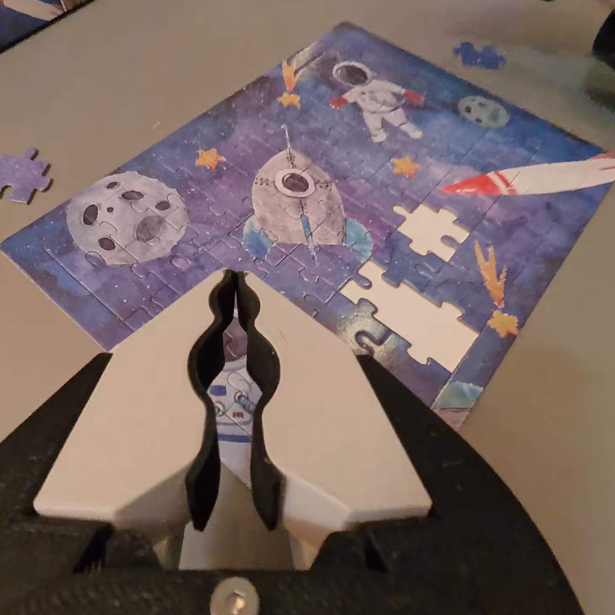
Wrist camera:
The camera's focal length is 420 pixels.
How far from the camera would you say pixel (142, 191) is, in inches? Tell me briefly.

The camera is separated from pixel (142, 191) by 8.5 inches.

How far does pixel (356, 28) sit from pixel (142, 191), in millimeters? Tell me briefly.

A string stretched from pixel (142, 191) to pixel (356, 28) would measure 225 millimeters.

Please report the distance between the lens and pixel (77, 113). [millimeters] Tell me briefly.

Pixel (77, 113) appears at a camera distance of 238 millimeters.

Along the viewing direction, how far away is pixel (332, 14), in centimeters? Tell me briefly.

The camera sees pixel (332, 14) at a depth of 33.9 centimeters.

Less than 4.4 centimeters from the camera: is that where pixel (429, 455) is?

No.

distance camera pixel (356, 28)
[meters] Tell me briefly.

Pixel (356, 28) lies at roughly 0.333 meters from the camera.

